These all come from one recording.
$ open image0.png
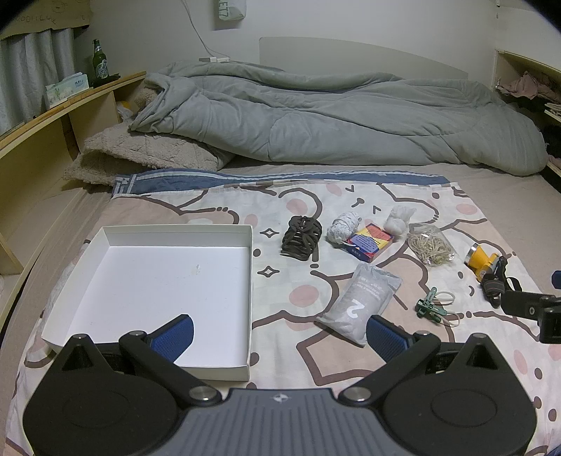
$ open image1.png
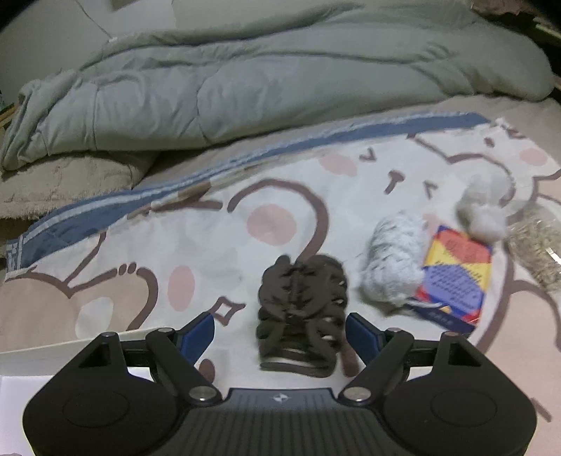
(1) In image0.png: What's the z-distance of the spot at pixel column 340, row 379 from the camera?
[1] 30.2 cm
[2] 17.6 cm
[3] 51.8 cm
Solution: [1]
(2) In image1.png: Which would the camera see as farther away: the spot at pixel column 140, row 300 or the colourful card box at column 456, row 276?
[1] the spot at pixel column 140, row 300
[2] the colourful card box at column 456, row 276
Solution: [1]
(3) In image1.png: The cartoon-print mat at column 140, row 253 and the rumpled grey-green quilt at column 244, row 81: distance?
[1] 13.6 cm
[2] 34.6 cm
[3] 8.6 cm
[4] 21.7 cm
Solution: [2]
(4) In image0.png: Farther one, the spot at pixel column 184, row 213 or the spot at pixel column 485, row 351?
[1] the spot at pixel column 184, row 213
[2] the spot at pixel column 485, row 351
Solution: [1]
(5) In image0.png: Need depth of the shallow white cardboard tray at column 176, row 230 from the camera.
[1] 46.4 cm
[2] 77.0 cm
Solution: [1]
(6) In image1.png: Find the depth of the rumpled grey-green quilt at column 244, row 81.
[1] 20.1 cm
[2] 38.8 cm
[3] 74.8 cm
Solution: [2]
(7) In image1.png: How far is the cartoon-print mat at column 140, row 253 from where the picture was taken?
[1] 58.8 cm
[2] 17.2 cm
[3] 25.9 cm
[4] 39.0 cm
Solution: [3]
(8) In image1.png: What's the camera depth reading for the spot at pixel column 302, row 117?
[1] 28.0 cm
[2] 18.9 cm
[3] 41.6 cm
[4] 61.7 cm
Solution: [3]
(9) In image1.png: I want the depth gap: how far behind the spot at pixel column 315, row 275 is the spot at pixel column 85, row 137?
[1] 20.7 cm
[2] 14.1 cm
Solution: [2]
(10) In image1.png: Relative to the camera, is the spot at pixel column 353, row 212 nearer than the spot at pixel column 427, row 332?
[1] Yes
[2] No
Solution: [2]
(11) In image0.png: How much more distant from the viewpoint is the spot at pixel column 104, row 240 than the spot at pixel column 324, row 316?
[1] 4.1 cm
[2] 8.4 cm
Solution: [2]
